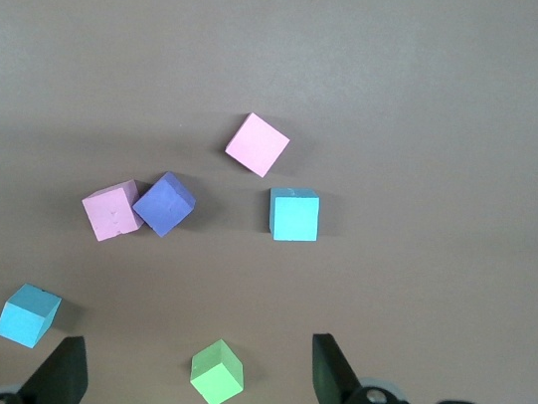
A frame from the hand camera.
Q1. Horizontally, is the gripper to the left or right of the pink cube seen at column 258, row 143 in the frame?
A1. left

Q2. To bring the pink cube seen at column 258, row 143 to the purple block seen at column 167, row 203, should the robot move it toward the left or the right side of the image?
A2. left

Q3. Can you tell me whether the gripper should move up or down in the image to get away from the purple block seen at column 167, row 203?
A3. down

